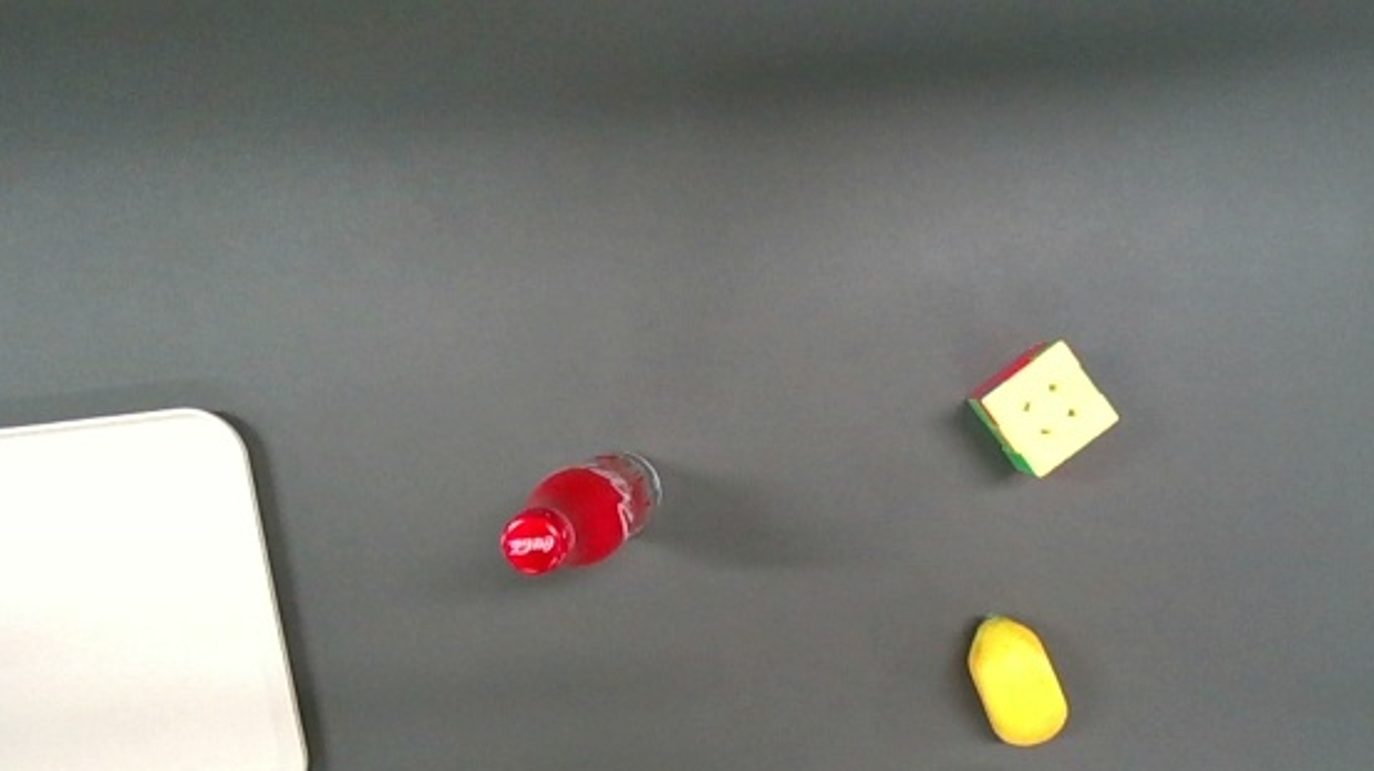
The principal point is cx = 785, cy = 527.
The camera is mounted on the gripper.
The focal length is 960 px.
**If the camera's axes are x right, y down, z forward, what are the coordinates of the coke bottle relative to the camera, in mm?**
[-98, -7, 465]

